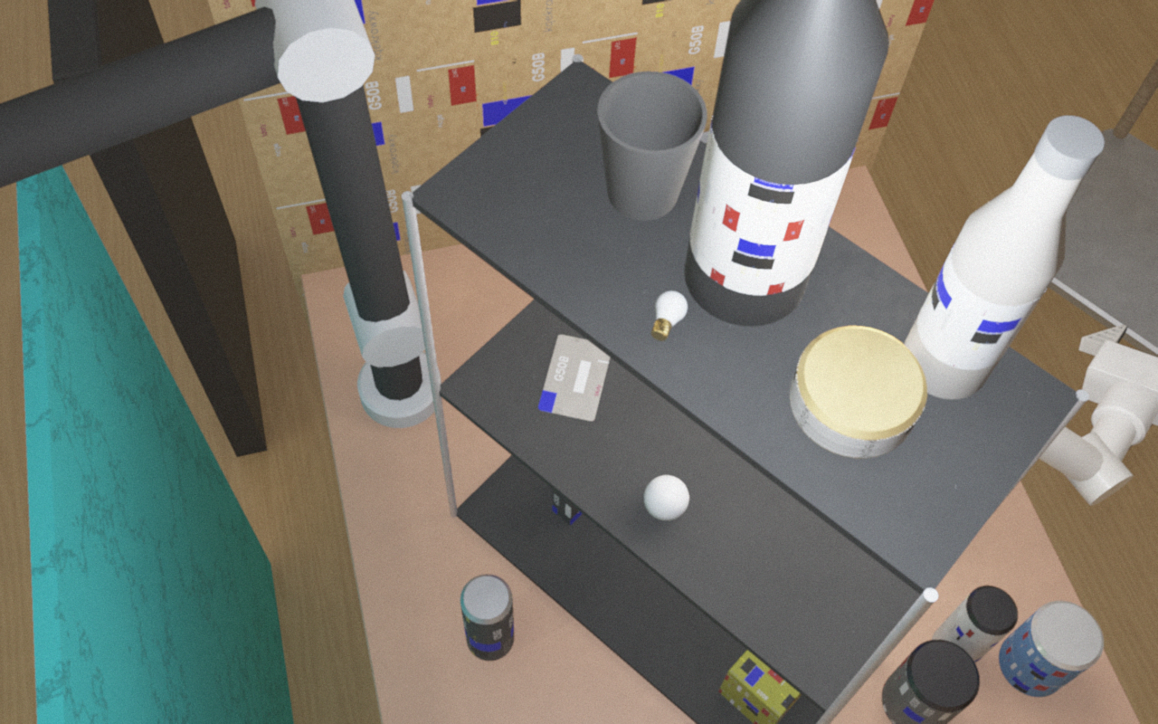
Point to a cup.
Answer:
(649, 126)

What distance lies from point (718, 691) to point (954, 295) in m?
0.689

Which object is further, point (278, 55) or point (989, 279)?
point (278, 55)

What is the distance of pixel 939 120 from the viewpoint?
2993 mm

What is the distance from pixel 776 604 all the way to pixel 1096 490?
445 millimetres

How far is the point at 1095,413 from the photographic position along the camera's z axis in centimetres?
133.8

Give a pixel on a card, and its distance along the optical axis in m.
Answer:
(574,379), 1.144 m

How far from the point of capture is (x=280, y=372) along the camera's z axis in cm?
256.8

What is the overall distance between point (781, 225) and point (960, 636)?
0.688 meters

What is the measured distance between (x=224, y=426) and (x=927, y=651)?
1549mm

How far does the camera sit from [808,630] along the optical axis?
1027mm

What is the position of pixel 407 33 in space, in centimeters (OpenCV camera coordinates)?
(-18.0, -34.4, 125.4)

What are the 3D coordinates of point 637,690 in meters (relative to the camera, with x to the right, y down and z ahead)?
(0.063, 0.356, 1.296)

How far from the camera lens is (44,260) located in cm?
115.6

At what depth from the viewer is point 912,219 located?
2832mm

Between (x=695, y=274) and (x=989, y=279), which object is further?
(x=695, y=274)

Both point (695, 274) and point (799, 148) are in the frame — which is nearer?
point (799, 148)

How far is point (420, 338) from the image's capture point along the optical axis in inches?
51.42

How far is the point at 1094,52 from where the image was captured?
3.130 m
